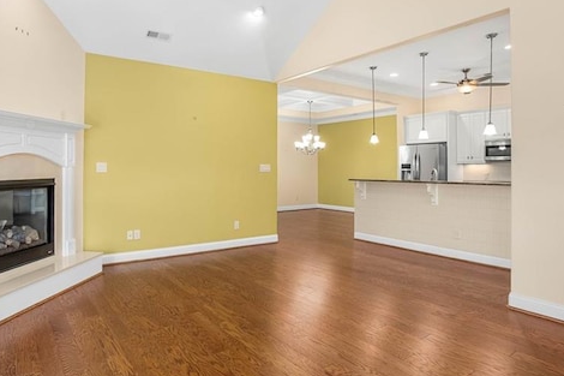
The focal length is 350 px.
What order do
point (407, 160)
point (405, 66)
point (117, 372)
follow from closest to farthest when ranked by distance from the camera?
point (117, 372) < point (405, 66) < point (407, 160)

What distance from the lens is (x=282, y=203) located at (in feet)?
34.8

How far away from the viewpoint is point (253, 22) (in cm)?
473

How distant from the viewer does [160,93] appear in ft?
15.5

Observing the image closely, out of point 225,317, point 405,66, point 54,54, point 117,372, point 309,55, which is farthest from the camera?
point 405,66

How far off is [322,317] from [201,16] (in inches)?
151

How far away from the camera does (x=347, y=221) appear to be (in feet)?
28.5

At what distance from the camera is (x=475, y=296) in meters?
3.82

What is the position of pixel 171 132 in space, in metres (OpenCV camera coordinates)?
(-1.62, -0.80, 4.85)

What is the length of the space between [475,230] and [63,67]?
18.9ft

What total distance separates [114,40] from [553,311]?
17.6ft

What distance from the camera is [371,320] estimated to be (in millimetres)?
3082

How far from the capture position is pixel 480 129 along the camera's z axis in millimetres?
7700

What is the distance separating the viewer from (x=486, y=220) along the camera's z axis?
5091 mm

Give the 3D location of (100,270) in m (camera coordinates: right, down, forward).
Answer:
(-2.20, 0.99, 4.04)

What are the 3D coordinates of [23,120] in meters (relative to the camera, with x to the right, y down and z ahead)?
(-2.51, -0.65, 3.09)

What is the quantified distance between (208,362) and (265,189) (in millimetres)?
3819

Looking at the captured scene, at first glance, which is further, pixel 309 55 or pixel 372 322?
pixel 309 55

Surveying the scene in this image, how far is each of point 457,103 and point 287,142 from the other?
454 cm

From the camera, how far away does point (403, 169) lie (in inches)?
340

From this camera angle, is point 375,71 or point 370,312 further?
point 375,71

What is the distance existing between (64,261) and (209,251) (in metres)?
2.07

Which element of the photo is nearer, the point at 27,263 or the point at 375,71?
the point at 27,263
